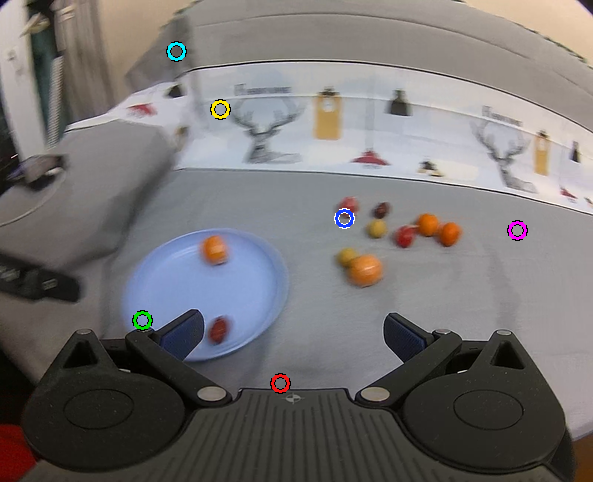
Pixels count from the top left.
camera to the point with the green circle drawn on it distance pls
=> around 29.0 cm
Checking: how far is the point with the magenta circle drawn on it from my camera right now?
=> around 40.4 cm
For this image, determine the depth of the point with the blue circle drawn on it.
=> around 44.1 cm
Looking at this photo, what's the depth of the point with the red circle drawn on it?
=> around 25.0 cm
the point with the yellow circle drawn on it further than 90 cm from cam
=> no
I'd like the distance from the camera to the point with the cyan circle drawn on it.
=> around 58.5 cm
